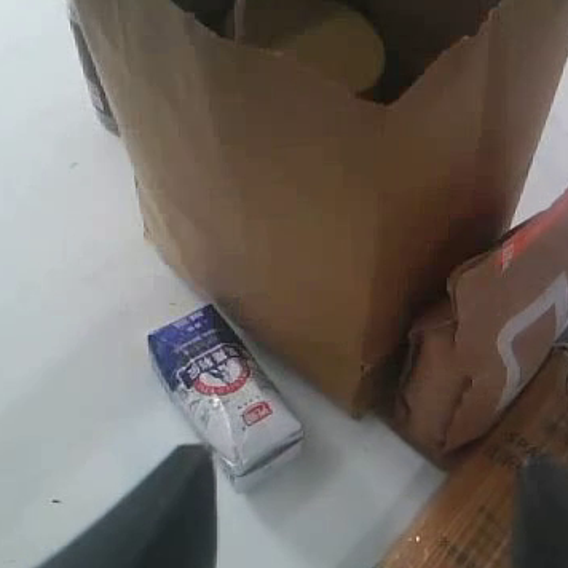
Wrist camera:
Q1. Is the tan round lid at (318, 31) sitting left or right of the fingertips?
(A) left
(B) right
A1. (A) left

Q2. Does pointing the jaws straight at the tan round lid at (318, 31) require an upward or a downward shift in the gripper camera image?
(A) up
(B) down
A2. (A) up

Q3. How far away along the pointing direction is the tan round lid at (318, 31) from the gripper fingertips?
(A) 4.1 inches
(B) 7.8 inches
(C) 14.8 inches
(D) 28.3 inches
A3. (C) 14.8 inches

